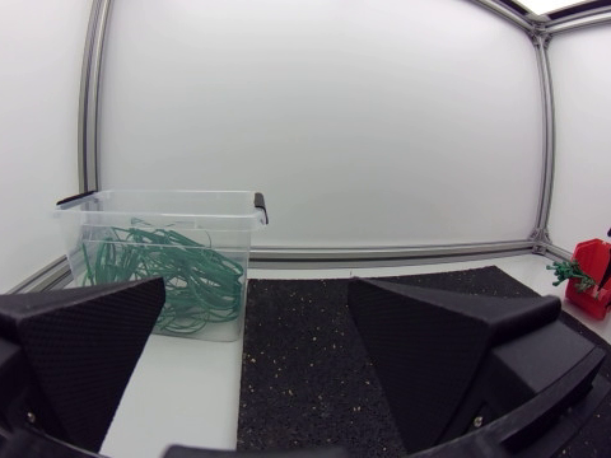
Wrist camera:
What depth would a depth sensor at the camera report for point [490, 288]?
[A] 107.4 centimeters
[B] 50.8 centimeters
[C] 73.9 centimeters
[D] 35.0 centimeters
[B] 50.8 centimeters
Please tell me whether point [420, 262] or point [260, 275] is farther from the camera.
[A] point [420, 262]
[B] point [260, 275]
[A] point [420, 262]
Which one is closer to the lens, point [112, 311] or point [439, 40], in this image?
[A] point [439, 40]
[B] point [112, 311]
[B] point [112, 311]
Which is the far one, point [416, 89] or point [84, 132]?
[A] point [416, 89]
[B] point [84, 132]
[A] point [416, 89]
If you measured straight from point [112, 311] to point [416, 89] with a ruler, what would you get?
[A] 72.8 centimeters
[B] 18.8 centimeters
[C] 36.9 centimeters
[A] 72.8 centimeters
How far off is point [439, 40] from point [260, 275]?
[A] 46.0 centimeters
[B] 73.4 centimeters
[B] 73.4 centimeters
